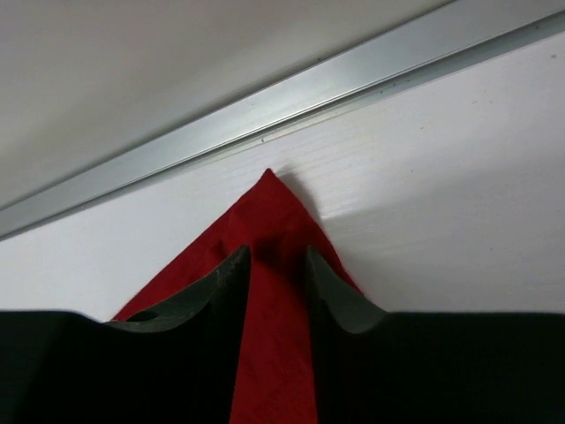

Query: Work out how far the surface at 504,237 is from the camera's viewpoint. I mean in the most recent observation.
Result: 4.8 inches
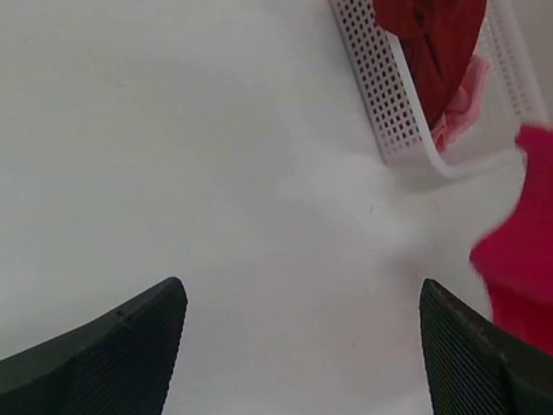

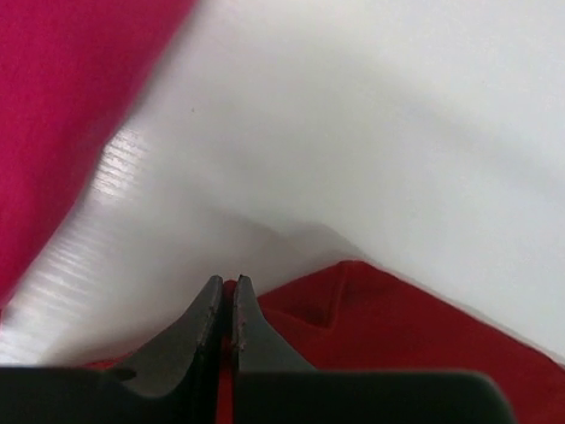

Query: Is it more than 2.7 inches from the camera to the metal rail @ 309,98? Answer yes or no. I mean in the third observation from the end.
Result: yes
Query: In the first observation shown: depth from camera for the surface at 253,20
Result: 5.7 inches
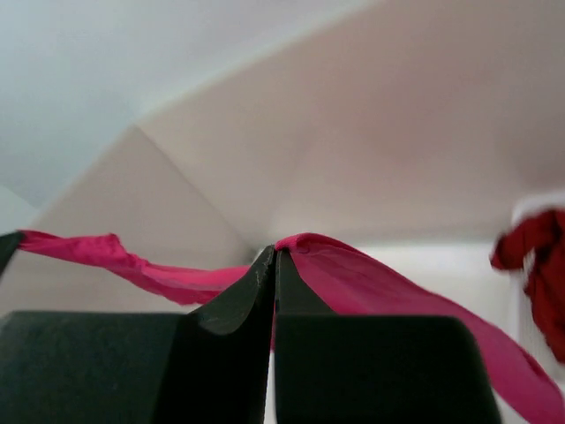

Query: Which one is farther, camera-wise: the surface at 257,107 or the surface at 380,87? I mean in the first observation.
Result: the surface at 257,107
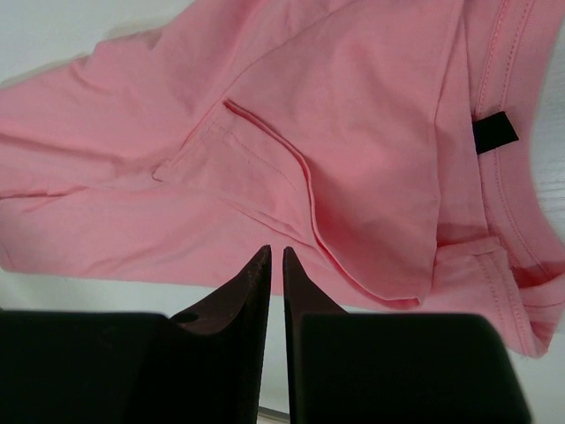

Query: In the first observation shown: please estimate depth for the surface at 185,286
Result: 7.2 inches
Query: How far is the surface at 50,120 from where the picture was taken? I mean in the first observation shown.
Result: 7.2 inches
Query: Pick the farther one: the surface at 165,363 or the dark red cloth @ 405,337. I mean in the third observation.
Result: the dark red cloth @ 405,337
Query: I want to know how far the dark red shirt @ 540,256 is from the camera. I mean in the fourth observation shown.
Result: 21.2 inches
